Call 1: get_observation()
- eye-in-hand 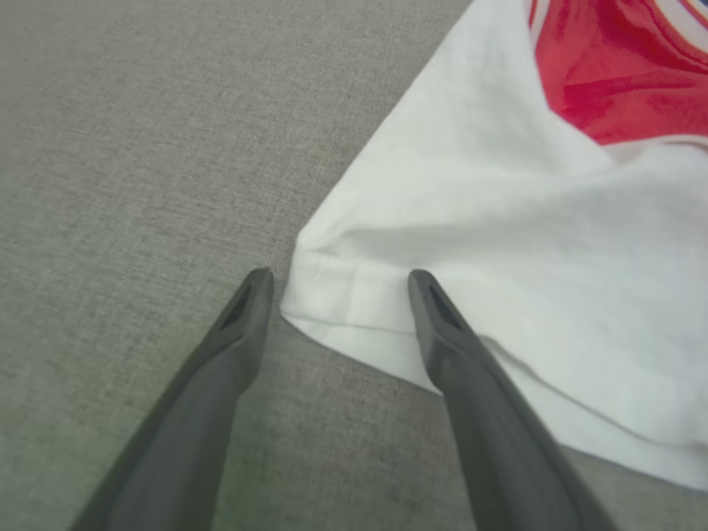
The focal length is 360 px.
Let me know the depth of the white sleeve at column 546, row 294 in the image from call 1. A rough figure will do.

106 millimetres

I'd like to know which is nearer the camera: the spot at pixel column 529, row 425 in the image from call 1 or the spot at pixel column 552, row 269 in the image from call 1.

the spot at pixel column 529, row 425 in the image from call 1

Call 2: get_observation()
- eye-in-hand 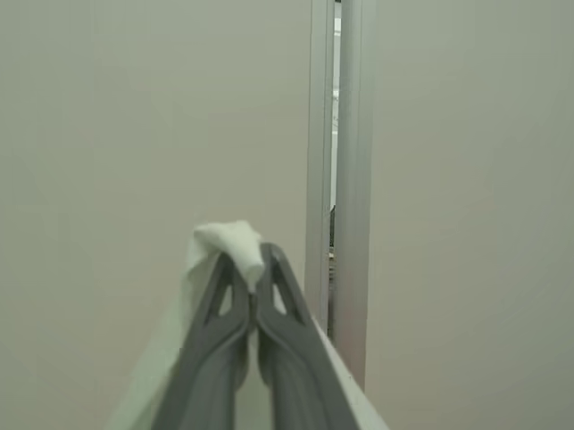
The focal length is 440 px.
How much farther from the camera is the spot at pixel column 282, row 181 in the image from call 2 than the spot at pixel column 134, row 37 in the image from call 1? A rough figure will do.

287 millimetres

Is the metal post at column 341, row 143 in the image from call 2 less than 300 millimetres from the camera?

no

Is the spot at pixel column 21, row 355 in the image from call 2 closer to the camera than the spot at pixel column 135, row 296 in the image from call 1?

no

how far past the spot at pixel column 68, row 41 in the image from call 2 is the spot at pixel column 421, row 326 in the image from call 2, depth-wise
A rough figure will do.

112 millimetres

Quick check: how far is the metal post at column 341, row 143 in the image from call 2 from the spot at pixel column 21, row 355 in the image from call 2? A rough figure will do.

376 millimetres

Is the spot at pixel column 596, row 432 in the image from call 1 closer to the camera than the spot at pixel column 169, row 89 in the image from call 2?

yes

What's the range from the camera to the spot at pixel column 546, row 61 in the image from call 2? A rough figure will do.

536 millimetres

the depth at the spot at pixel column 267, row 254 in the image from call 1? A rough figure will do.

114 millimetres

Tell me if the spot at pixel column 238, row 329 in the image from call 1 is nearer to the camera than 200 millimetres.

yes

